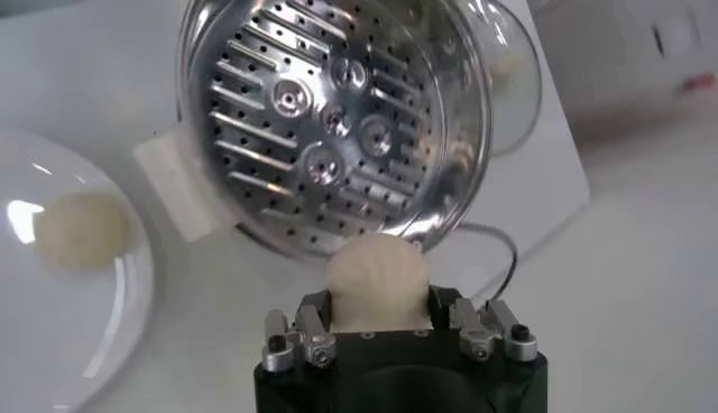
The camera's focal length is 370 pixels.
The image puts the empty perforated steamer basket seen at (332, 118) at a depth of 38.4 centimetres.
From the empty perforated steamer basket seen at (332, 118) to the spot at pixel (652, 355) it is 42.7 centimetres.
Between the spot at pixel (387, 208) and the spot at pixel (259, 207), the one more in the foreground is the spot at pixel (259, 207).
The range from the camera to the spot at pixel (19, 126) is 38.2 centimetres.
